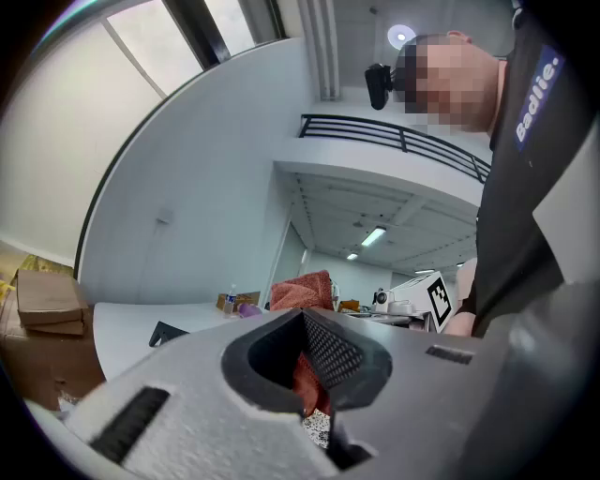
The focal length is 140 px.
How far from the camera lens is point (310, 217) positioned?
355.6 centimetres

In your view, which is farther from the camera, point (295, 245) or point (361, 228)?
point (295, 245)

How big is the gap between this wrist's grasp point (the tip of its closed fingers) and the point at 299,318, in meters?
0.02

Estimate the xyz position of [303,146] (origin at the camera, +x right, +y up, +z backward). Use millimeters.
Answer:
(43, 1143, -1561)

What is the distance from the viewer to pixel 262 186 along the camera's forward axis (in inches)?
59.82

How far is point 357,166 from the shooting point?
1.38 metres

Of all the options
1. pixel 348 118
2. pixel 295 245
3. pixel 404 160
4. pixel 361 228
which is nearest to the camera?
pixel 404 160

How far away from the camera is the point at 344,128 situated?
176.9cm

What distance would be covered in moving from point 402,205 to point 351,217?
1.11 m

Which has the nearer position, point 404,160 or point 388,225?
point 404,160

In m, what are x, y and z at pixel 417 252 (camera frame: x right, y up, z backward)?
(3.402, -0.388, -3.386)

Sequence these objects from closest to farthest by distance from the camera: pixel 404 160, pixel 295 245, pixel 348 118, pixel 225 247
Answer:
pixel 225 247, pixel 404 160, pixel 348 118, pixel 295 245

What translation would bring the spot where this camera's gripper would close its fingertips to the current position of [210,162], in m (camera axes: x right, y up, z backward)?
(-0.615, 0.575, -0.689)

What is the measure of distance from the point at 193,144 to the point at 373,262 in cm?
546.4

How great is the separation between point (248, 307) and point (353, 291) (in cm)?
467.5

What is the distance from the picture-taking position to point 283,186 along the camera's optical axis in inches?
80.32

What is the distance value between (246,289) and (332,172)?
174.3cm

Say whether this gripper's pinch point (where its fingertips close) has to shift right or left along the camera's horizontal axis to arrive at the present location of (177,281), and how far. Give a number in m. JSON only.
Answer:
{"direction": "left", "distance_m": 0.807}

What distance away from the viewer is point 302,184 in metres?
2.35

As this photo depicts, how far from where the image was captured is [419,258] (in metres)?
3.70

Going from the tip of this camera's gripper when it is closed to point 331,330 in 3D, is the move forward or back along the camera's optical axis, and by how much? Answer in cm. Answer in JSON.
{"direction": "back", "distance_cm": 3.7}

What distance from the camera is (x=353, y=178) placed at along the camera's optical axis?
60.24 inches

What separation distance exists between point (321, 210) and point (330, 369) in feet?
10.14

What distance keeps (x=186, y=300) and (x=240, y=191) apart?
0.99 metres

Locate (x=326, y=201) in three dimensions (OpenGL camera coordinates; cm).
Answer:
(51.5, 73.3, -262.8)

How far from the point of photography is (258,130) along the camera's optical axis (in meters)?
1.15

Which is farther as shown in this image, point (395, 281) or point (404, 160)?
point (395, 281)
